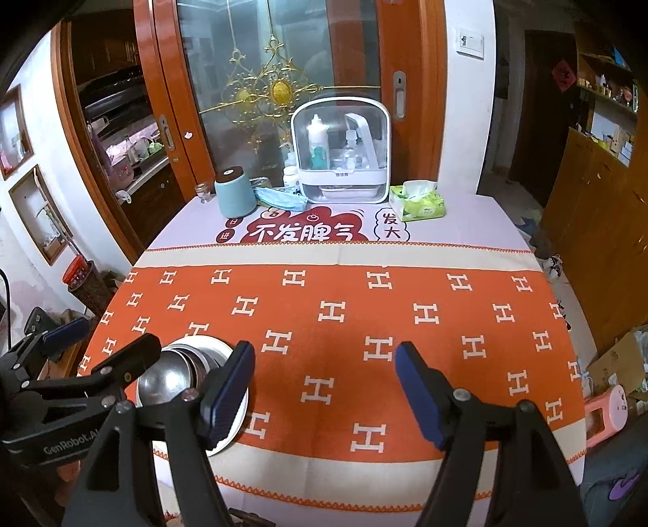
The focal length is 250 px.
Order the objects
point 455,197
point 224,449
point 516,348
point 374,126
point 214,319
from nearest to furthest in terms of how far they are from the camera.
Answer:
point 224,449 < point 516,348 < point 214,319 < point 374,126 < point 455,197

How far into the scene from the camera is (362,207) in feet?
2.179

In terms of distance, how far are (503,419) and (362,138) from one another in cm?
63.7

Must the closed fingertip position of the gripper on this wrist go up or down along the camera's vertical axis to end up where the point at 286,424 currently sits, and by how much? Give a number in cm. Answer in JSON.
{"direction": "down", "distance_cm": 17.3}

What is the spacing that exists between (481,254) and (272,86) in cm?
74.3

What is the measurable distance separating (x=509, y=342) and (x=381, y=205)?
1.589ft

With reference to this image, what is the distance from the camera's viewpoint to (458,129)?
1.842 feet

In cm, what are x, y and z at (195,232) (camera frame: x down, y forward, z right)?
(-14.0, 66.6, -39.1)

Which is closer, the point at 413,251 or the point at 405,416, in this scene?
the point at 405,416

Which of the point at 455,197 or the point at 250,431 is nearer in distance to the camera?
the point at 250,431

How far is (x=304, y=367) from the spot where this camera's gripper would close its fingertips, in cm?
26.7

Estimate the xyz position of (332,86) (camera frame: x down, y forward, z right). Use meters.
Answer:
(-0.564, 0.563, 0.020)

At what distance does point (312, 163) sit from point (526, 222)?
7.515 feet

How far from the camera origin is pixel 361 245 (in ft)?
1.822

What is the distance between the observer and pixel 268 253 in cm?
56.3

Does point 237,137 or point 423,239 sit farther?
point 237,137

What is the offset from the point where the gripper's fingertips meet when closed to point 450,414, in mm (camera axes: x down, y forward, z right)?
(13, -57, 44)

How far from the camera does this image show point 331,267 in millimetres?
516

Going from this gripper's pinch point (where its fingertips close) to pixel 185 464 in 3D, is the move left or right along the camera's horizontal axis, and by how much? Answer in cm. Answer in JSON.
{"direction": "left", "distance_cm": 4.3}

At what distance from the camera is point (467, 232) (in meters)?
0.562

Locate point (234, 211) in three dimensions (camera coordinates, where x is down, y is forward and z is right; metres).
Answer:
(-0.197, 0.667, -0.264)

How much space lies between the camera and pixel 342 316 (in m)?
0.433

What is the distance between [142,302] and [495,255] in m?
0.877

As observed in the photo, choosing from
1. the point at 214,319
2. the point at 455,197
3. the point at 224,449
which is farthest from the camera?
the point at 455,197

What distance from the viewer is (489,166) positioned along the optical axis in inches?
98.70

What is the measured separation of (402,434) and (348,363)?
0.462 ft

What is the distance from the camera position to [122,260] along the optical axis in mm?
1193
